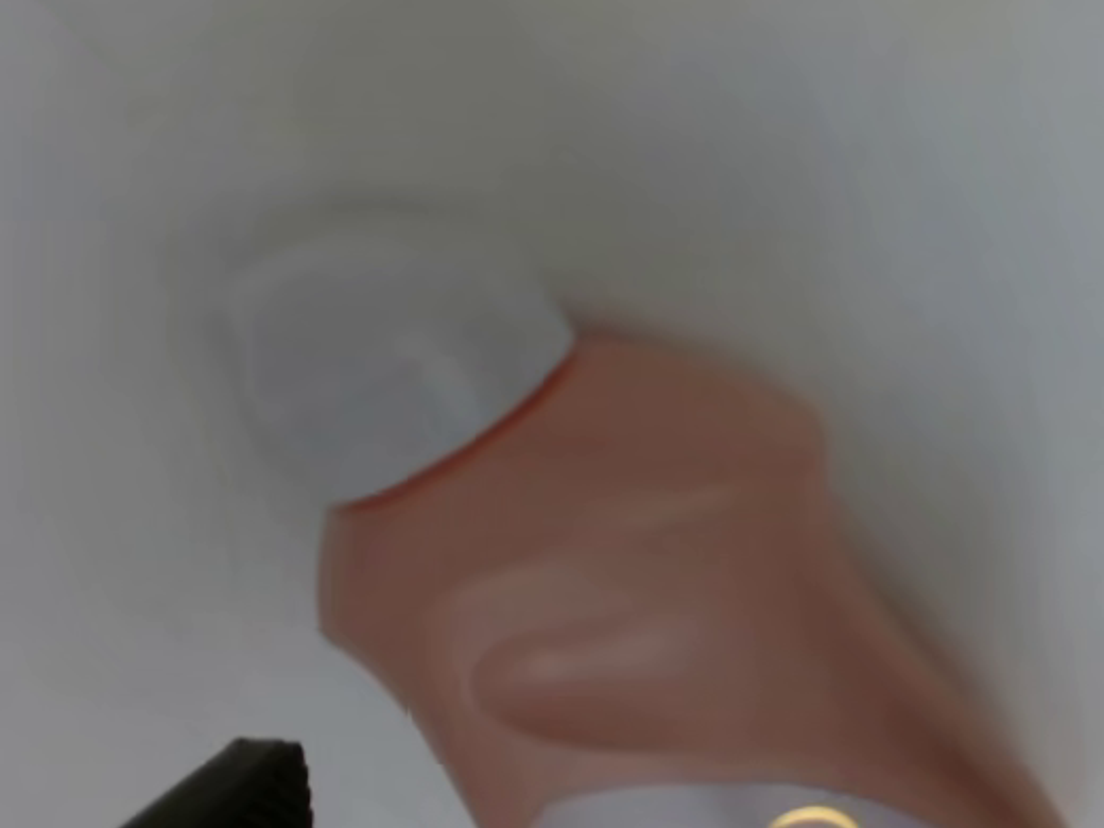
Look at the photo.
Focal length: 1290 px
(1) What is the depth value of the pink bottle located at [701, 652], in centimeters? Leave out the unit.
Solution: 12
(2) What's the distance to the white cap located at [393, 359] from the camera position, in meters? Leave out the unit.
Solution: 0.12
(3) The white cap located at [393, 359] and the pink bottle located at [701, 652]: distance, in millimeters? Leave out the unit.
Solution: 40
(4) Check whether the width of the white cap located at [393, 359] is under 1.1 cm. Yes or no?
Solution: No
